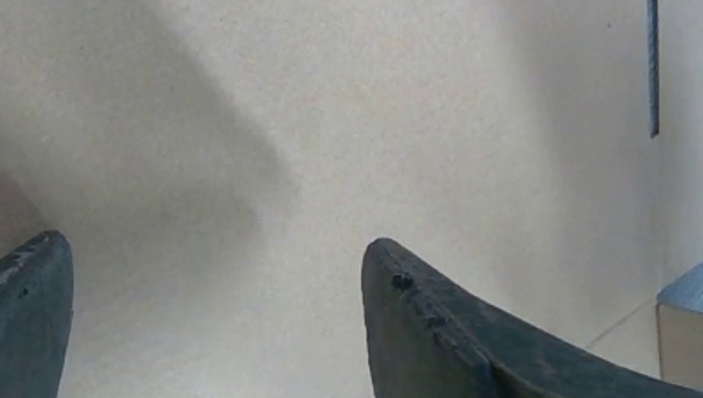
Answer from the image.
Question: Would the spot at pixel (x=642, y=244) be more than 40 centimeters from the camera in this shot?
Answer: nope

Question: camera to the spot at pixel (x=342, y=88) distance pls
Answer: 17.2 centimeters

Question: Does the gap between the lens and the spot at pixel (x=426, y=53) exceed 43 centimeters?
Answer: nope

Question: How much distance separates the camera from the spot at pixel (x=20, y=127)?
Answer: 13.0 centimeters

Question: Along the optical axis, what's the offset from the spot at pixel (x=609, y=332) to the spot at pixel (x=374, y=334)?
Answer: -13.6 centimeters

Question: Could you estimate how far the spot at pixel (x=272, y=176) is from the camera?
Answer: 16.8 centimeters

